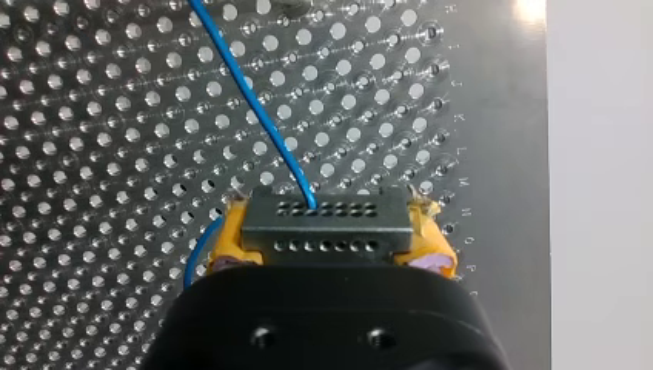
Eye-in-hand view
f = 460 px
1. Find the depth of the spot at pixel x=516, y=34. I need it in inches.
Looks like 11.1 inches.
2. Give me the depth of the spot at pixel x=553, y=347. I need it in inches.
Roughly 14.5 inches from the viewpoint.
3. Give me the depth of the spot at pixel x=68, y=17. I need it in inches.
Close to 12.1 inches.
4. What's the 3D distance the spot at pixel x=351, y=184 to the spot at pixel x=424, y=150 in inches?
Estimated: 2.1 inches.
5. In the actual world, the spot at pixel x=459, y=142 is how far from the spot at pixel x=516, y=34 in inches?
Looks like 2.8 inches.
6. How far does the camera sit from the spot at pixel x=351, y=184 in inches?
Roughly 12.8 inches from the viewpoint.
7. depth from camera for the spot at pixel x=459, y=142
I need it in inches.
It's roughly 12.1 inches from the lens.
